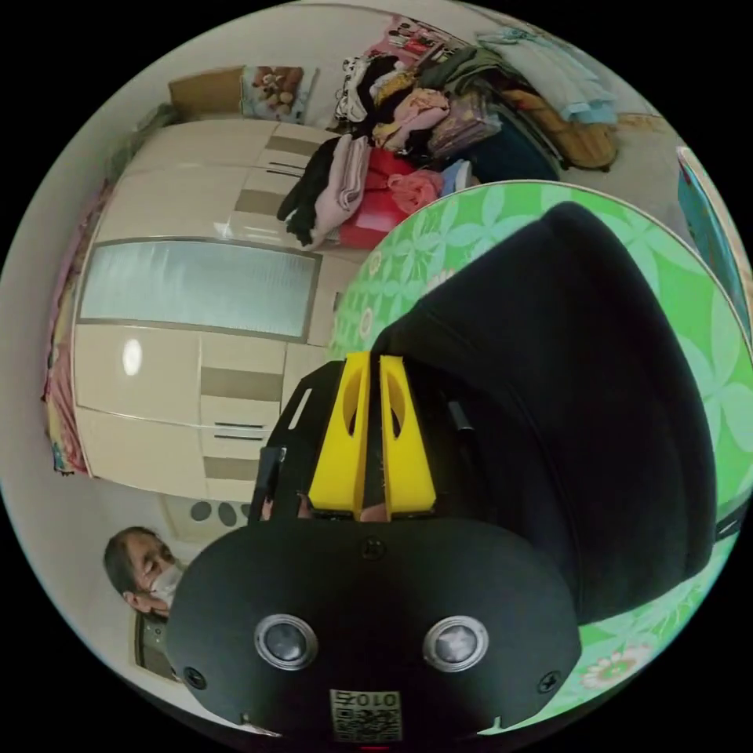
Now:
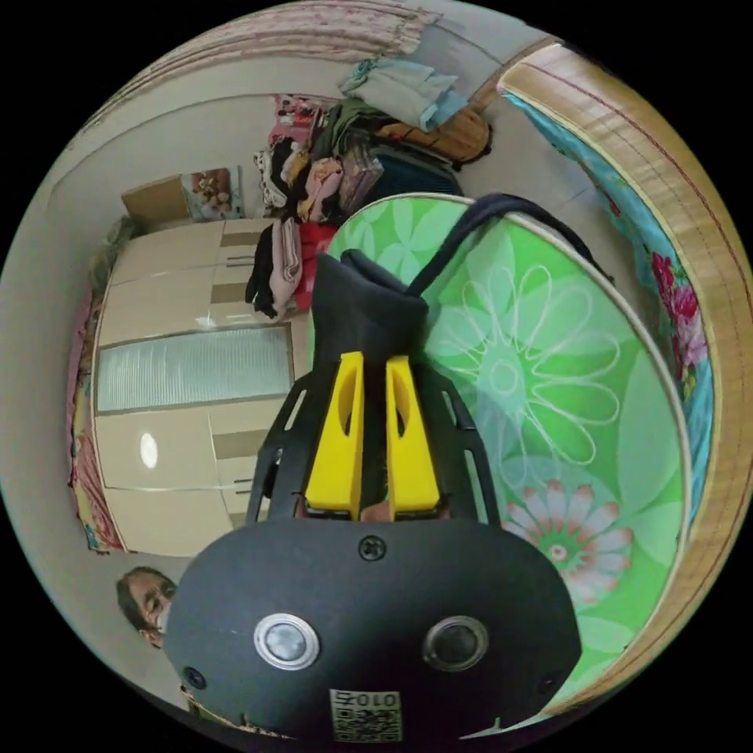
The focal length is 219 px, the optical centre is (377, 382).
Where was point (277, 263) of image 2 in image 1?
[333, 182]
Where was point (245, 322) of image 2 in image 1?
[268, 241]
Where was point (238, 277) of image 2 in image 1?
[275, 186]
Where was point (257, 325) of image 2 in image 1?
[282, 249]
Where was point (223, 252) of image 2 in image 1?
[266, 154]
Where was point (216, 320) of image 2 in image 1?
[234, 231]
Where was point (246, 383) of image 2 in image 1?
[253, 313]
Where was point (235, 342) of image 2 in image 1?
[252, 262]
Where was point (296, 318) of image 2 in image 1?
[332, 253]
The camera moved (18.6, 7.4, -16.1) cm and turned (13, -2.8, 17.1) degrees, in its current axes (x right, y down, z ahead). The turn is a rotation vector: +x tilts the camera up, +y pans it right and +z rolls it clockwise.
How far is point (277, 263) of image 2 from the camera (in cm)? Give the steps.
Same point in image 1: (333, 182)
Lens distortion: too large to triangulate
Depth ~ 98.3 cm
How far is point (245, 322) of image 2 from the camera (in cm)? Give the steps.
Same point in image 1: (268, 241)
Lens distortion: too large to triangulate
Depth ~ 132.5 cm
